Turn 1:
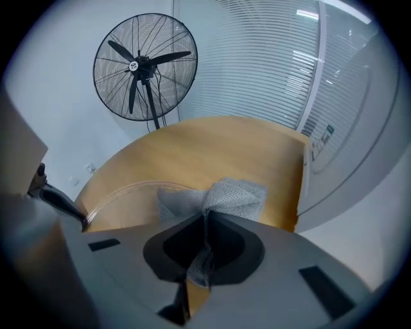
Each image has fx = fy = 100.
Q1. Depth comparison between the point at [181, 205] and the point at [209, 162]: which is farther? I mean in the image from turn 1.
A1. The point at [209, 162] is the farther one.

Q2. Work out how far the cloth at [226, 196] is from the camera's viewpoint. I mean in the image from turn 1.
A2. Close to 0.103 m.

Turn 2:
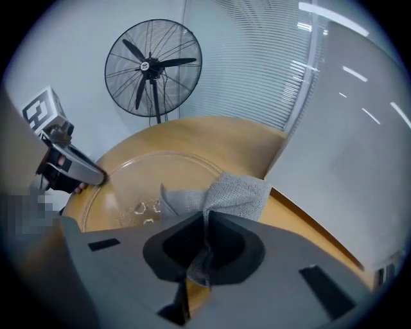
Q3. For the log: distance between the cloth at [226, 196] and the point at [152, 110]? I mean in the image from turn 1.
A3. About 0.833 m, straight-line.

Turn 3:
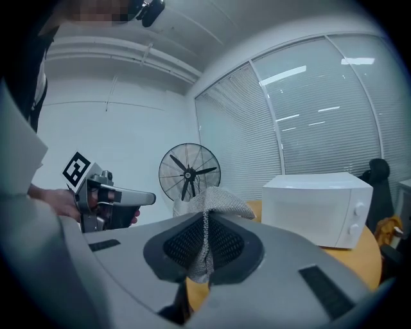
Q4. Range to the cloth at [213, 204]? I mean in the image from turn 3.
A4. Looks like 0.103 m.

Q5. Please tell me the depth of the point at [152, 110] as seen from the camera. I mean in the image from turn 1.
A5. About 0.644 m.

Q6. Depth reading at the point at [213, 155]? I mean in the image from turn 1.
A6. Roughly 0.207 m.

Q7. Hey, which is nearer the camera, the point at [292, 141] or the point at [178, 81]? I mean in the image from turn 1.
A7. It's the point at [292, 141].

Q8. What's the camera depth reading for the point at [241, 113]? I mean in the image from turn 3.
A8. Roughly 1.028 m from the viewpoint.

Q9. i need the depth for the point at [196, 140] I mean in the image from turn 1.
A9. 0.254 m from the camera.

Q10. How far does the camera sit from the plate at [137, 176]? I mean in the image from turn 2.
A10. Close to 0.156 m.

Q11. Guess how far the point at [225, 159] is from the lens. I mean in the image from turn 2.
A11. Looks like 0.220 m.

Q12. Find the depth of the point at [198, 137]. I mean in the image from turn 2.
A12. I'd estimate 0.291 m.

